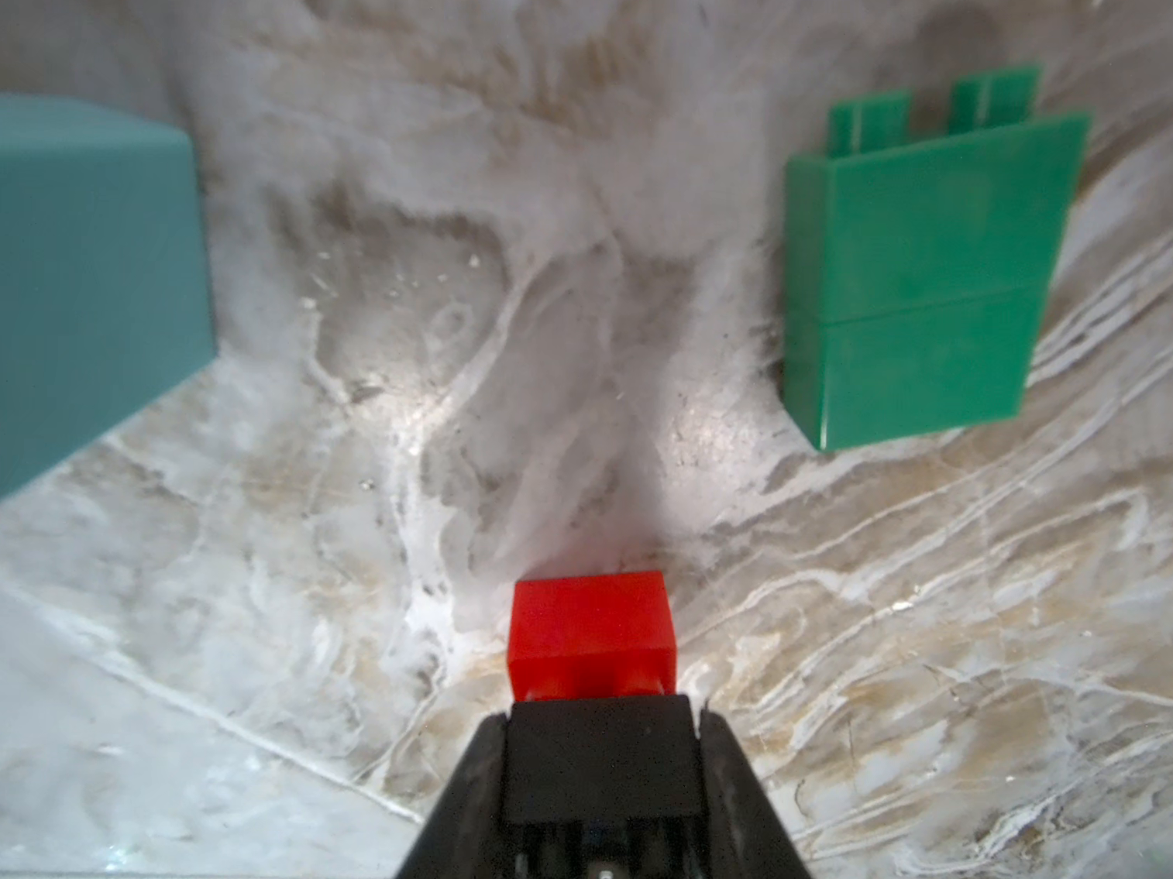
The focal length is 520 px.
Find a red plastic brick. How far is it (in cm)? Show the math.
Location: (593, 643)
Endpoints: (508, 641), (674, 632)
Span in the image = √((674 - 508)² + (641 - 632)²) = 166 px
Actual span ≈ 3.2 cm
Distance from the camera = focal length · actual span / span in the image = 520 · 3.2 / 166 = 10.0 cm
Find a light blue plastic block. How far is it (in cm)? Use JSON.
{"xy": [46, 286], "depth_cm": 5.5}
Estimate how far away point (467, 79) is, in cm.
6.9
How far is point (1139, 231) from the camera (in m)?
0.083
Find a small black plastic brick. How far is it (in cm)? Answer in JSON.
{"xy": [600, 774], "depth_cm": 8.1}
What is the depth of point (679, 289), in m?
0.084
